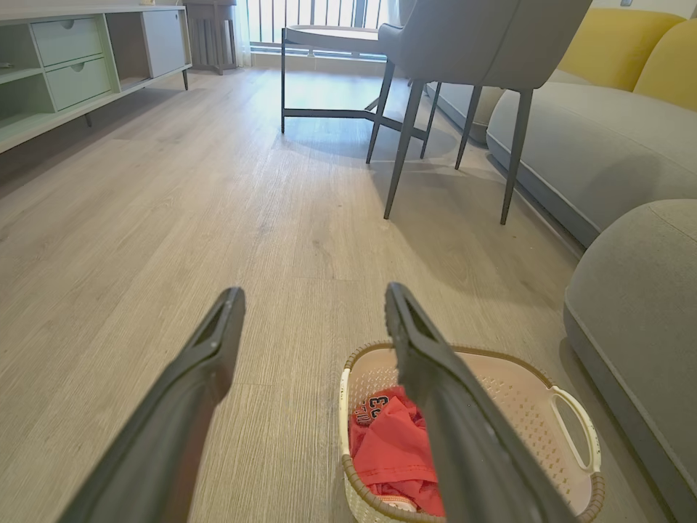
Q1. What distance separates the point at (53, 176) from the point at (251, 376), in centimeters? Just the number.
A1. 124.8

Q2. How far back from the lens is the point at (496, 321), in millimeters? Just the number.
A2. 830

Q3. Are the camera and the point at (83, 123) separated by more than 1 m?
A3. yep

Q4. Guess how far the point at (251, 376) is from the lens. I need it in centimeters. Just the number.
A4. 64.8

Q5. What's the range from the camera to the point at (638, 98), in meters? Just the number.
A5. 1.330

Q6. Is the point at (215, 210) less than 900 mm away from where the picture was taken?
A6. nope

